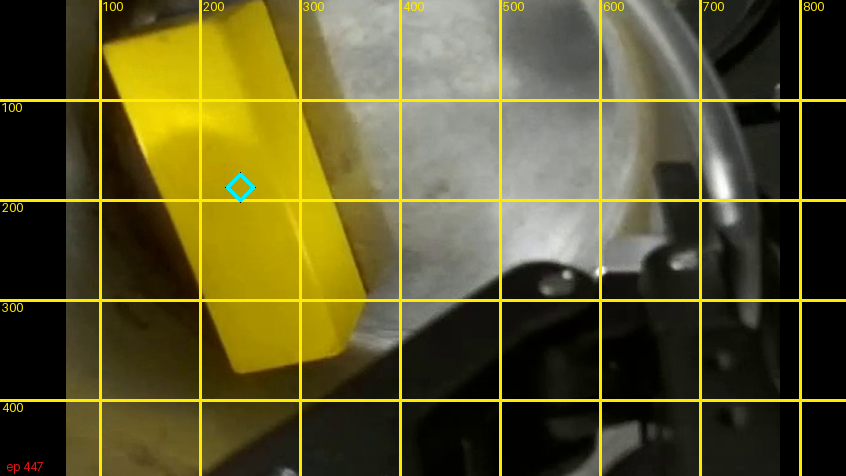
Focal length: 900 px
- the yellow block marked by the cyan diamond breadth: 1.4in
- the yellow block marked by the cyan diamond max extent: 3.2in
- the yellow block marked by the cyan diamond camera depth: 7.9in
